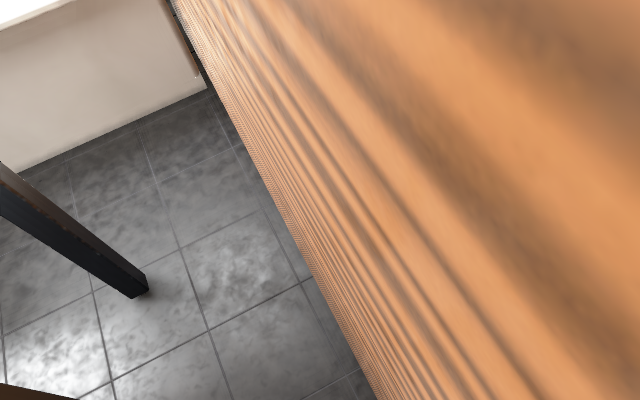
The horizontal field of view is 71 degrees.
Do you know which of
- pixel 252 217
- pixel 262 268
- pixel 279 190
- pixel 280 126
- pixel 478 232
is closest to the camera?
pixel 478 232

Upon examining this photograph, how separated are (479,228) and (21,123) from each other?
1.868 meters

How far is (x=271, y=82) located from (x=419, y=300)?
0.195 metres

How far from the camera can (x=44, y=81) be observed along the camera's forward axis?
1.518 m

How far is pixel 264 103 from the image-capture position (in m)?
0.431

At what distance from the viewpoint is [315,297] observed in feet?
4.346

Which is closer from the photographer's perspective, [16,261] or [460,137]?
[460,137]

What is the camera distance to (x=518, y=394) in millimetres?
145

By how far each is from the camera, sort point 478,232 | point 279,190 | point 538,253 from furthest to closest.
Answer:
point 279,190, point 478,232, point 538,253

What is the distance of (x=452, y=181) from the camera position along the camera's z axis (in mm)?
116

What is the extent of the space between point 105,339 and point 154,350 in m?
0.167

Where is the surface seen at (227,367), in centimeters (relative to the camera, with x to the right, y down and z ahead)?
(-26.0, 47.0, 125.5)

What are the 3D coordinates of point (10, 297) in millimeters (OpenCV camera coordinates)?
(-1013, 319, 1463)

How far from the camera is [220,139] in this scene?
1689 mm

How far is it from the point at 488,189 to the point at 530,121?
0.088ft

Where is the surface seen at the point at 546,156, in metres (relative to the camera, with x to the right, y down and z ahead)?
(0.039, -0.007, 0.076)

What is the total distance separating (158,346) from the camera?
131.3 centimetres

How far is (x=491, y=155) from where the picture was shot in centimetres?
9.3

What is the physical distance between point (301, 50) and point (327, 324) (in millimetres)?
1160

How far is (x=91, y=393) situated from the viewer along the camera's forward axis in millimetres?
1269

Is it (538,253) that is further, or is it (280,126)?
(280,126)

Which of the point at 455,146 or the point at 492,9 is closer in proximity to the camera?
the point at 492,9

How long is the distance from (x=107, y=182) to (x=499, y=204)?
1764 mm
